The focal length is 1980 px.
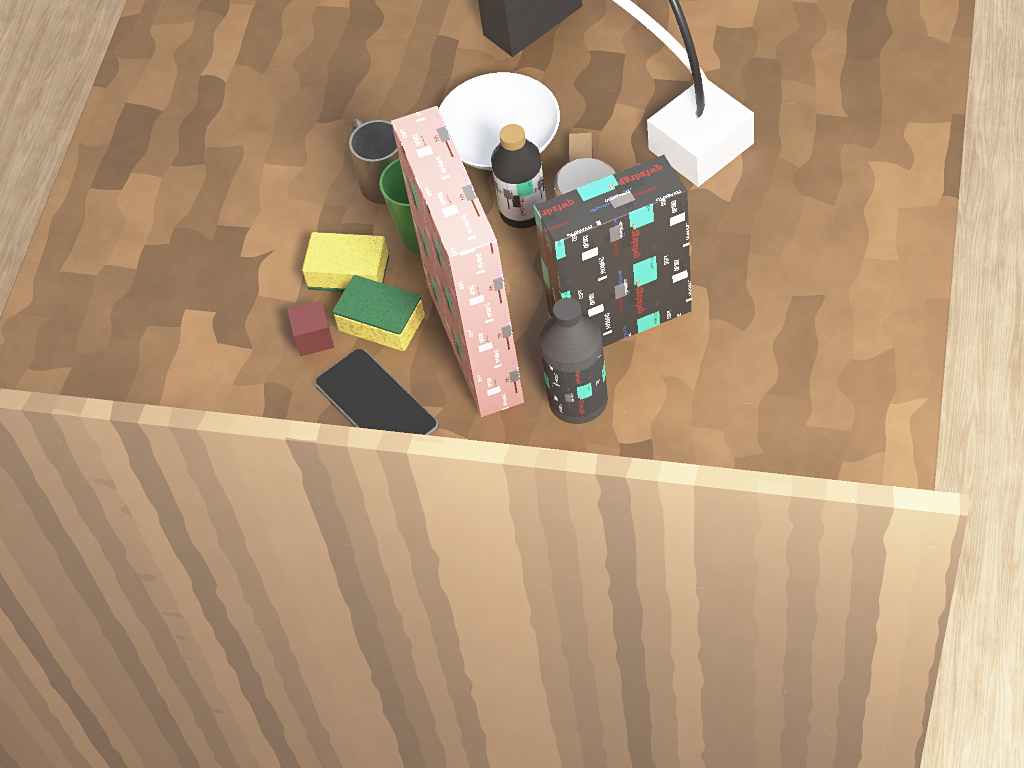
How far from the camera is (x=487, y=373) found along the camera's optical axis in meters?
2.209

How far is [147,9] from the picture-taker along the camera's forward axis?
2.696 m

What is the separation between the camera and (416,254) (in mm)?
2416

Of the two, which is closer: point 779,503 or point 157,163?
point 779,503

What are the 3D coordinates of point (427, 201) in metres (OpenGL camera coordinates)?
(-0.088, 0.191, -2.066)

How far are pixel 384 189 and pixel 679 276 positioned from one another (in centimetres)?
37.1

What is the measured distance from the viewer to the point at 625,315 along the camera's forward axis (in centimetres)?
228.0

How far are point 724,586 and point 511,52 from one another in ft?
3.335

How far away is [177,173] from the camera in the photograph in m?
2.526

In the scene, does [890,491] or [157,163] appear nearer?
[890,491]

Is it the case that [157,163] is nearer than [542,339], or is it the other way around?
[542,339]

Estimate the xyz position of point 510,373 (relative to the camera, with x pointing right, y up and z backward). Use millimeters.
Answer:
(-2, 12, -2225)

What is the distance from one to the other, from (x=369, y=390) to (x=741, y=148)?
560 mm

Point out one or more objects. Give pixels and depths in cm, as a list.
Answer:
- sponge [379, 312]: 232.2 cm
- box [619, 249]: 217.6 cm

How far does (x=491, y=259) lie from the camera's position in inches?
80.69

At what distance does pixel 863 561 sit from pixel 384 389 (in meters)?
0.764

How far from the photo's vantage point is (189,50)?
8.679 feet

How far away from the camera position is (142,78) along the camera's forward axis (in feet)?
8.613
